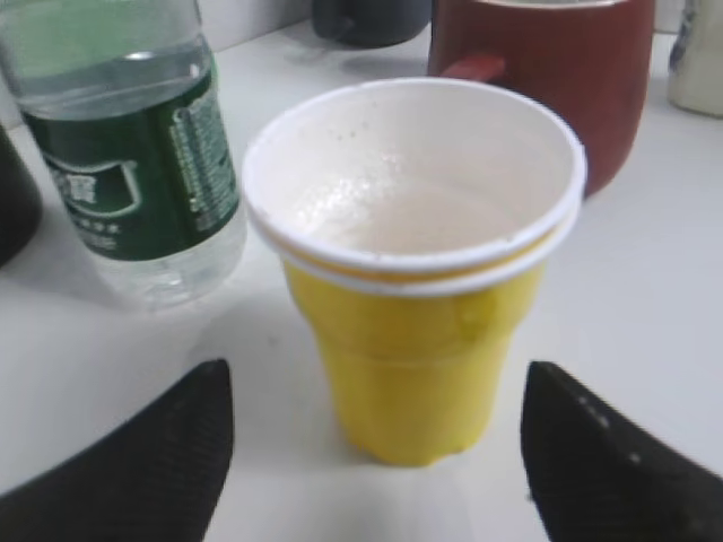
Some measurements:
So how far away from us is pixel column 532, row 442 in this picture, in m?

~0.112 meters

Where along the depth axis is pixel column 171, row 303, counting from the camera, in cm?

~20.2 centimeters

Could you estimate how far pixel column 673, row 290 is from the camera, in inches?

~7.6 inches

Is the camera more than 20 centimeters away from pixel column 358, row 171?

No

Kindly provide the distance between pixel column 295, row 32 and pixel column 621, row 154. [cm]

~29.1 centimeters

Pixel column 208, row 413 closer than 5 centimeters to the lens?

No

